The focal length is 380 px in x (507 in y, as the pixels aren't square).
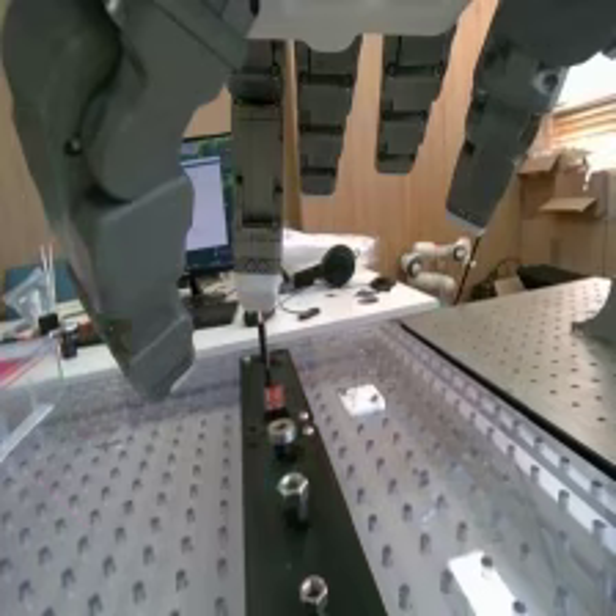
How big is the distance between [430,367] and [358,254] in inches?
34.22

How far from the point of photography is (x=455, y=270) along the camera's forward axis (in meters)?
3.09

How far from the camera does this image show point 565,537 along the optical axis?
219 mm

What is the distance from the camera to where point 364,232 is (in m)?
2.82

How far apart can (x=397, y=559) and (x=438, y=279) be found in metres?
2.71

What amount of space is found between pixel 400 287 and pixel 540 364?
705mm

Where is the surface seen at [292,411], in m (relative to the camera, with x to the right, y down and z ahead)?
(-0.019, 0.078, 0.373)

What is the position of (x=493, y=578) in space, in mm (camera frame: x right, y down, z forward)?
(98, 111, 202)

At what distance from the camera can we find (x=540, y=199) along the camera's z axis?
301.0 centimetres

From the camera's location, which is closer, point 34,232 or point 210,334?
point 210,334

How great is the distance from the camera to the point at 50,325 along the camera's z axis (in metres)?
1.10

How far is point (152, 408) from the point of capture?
442 millimetres

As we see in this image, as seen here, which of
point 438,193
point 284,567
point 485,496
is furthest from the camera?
point 438,193

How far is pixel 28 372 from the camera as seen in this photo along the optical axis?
17.80 inches

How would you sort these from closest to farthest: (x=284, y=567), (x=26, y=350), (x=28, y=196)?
(x=284, y=567) < (x=26, y=350) < (x=28, y=196)

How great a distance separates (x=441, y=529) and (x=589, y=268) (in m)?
3.05

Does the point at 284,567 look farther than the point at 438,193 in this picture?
No

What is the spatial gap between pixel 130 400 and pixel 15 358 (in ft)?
0.50

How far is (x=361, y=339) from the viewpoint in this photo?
55.3 cm

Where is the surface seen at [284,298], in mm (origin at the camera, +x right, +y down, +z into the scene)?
(-84, -19, 1159)

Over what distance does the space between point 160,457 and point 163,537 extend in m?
0.10

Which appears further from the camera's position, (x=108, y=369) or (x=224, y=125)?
(x=224, y=125)

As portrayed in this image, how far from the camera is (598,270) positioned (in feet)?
8.45
